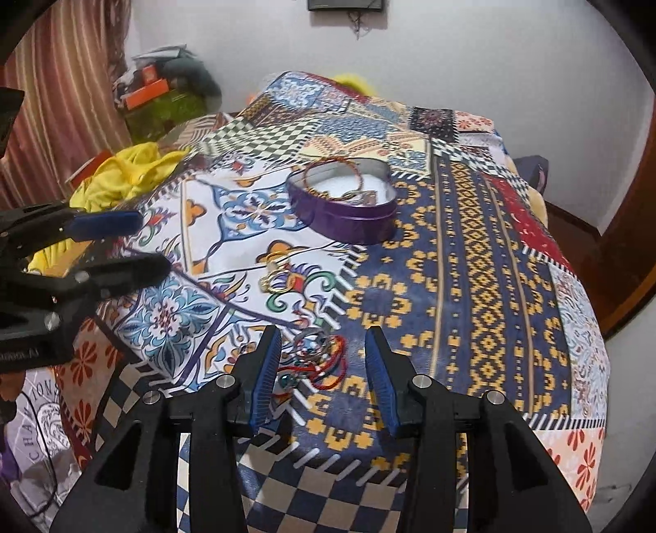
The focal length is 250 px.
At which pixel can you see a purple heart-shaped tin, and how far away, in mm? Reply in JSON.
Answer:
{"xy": [343, 219], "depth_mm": 186}

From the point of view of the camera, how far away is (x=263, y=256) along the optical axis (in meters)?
0.190

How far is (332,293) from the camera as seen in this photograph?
0.166 meters

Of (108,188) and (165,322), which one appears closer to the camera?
(165,322)

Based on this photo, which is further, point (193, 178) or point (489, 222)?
point (193, 178)

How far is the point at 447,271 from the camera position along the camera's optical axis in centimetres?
16.8

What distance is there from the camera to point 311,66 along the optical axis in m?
1.093

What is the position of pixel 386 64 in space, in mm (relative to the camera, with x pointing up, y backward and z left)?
(1091, -975, -355)

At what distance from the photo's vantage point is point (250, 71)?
3.868 feet

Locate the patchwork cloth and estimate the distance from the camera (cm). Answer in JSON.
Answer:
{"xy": [471, 267], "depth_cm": 17.0}

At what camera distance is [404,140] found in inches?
12.15

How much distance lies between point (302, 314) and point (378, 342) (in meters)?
0.064

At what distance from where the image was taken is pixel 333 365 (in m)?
0.133

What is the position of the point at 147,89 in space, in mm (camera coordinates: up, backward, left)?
(1056, -926, 1003)

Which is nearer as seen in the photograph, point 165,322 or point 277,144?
point 165,322

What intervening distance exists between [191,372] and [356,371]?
9.5cm

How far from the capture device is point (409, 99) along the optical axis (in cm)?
109.3

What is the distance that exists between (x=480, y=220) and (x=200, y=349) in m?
0.258

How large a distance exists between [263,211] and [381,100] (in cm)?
69.7

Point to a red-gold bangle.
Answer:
[328, 176]
